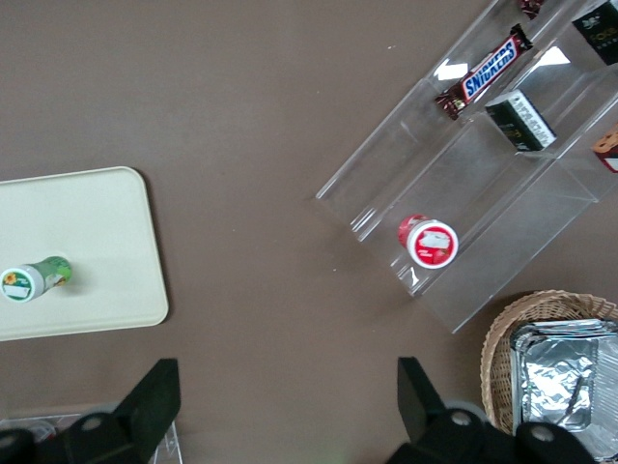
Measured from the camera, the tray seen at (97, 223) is 60.7 cm away.
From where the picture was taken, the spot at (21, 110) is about 58.1 cm away.
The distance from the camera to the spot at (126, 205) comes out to 59.9 cm.
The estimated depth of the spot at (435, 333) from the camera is 61.9 cm.
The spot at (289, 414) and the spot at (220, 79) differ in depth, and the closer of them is the spot at (220, 79).
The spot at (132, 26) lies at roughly 55.4 cm from the camera.
